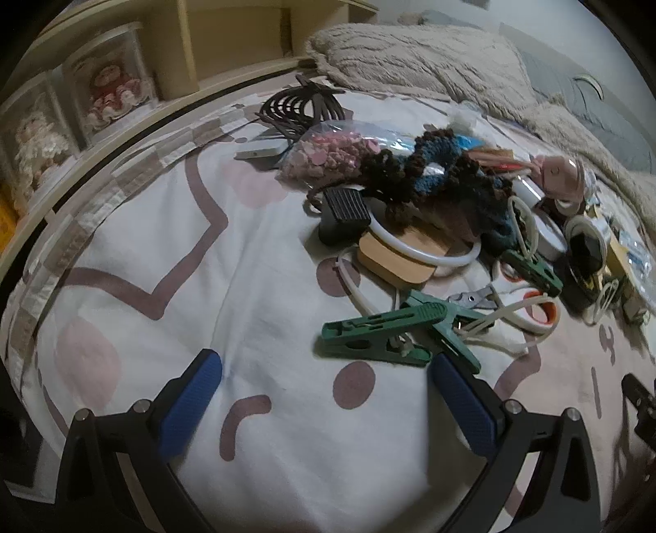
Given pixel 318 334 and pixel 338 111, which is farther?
pixel 338 111

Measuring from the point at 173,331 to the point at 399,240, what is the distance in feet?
0.40

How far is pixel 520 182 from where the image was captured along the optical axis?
0.15m

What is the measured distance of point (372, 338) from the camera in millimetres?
98

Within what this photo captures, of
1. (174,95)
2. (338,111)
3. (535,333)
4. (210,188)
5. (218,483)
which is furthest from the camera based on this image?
(174,95)

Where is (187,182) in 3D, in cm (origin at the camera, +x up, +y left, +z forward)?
(7.2, 10.1, 15.4)

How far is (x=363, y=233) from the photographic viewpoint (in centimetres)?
13.6

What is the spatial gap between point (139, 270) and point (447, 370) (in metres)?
0.16

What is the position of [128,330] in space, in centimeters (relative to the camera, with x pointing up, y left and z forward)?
(-2.5, 10.0, 9.8)

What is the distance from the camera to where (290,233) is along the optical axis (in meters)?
0.14

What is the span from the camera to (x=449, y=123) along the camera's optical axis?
250 millimetres

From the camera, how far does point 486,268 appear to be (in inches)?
5.37

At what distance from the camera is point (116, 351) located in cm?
9.1

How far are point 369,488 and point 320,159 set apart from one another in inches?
7.00

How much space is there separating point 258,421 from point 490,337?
4.60 inches

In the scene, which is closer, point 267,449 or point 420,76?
point 267,449

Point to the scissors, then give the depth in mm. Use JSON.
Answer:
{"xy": [537, 312], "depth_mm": 120}

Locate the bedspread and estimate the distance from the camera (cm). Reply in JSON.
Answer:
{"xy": [172, 263], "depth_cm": 12.2}

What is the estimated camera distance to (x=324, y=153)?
15.0cm

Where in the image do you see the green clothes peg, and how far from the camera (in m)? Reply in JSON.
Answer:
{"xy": [381, 332], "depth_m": 0.097}
